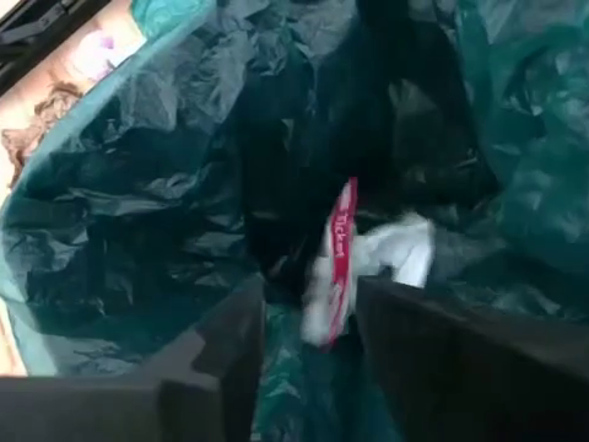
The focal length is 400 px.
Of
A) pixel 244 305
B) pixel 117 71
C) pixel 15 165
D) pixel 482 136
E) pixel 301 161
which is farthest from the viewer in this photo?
pixel 15 165

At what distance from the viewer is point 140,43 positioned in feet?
1.416

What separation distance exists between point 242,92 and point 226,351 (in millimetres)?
122

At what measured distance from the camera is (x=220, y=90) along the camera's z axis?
0.154 m

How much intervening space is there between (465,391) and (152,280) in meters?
0.149

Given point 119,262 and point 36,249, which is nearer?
point 36,249

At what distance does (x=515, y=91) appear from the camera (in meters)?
0.140

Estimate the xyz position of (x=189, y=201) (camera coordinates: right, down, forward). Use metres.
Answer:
(-0.049, -0.009, 0.183)

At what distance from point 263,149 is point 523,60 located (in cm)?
10.8

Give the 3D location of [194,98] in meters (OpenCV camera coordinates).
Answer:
(-0.039, -0.047, 0.151)

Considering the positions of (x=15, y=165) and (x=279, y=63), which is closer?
(x=279, y=63)

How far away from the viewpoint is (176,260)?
7.73 inches

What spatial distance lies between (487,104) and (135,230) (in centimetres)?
15.1

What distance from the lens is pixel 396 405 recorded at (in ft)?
0.290

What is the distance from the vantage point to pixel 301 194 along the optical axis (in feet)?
0.715

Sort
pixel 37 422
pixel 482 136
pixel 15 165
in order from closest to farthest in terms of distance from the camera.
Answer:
1. pixel 37 422
2. pixel 482 136
3. pixel 15 165

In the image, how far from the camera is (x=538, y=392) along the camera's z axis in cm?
5.0

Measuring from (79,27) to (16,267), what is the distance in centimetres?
44.3

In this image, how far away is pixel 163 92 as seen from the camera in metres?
0.143

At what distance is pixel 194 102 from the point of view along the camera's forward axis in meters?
0.152

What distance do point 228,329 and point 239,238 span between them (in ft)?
0.509

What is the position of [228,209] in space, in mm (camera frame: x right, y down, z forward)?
(-34, -6, 204)

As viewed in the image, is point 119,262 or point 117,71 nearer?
point 117,71
